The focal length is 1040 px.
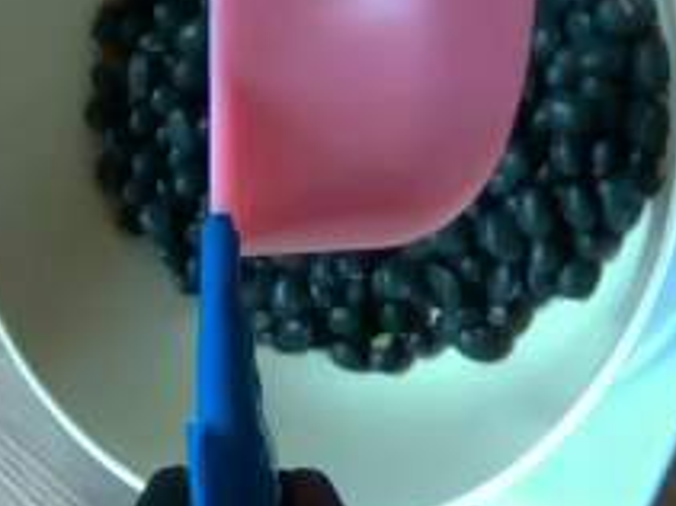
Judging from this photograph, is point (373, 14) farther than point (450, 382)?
No

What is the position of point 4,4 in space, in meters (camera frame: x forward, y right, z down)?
(0.239, -0.080, -0.060)

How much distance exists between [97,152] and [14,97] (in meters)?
0.027

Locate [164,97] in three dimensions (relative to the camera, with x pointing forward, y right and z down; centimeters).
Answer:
(25.3, -4.3, -3.9)

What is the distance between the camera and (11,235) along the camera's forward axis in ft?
0.804

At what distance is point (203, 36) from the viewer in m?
0.254

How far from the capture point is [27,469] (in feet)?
1.279

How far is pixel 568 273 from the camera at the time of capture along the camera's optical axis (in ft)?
0.730

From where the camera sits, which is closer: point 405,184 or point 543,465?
point 405,184

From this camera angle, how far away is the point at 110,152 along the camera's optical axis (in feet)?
0.857

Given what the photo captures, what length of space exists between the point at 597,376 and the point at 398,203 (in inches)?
2.96

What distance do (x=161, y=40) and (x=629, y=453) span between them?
0.484ft

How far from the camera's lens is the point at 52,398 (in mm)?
231

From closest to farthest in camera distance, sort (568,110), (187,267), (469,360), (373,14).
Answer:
(373,14) → (568,110) → (469,360) → (187,267)

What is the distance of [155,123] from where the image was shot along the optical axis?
0.257 meters

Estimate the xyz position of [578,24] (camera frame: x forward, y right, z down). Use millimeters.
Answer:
(209, 48, -46)

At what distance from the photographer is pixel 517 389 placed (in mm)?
225

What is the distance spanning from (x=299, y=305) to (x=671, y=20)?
4.33 inches

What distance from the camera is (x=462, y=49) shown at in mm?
104

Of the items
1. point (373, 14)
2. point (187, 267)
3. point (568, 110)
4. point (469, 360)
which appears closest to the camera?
point (373, 14)

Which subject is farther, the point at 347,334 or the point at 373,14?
the point at 347,334

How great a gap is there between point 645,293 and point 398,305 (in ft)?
0.280

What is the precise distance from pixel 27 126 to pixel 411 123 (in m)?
0.171
